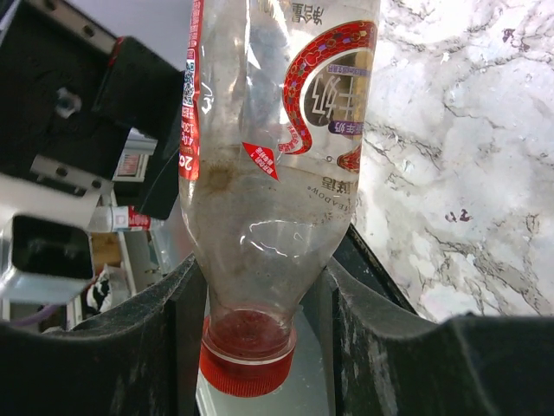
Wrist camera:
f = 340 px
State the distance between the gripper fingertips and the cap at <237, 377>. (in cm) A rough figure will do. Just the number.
5
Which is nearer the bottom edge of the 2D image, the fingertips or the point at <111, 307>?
the point at <111, 307>
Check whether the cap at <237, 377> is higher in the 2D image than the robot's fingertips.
no
